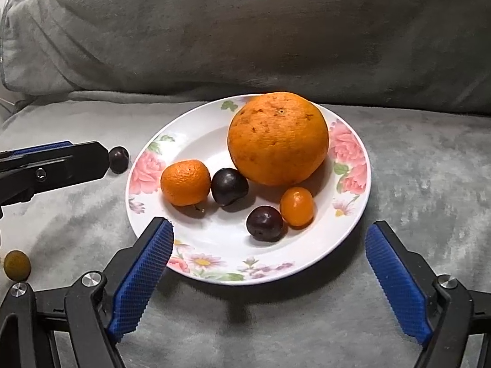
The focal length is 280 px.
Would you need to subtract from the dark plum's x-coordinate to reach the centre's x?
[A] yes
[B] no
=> B
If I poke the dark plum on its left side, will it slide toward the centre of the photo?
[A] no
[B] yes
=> B
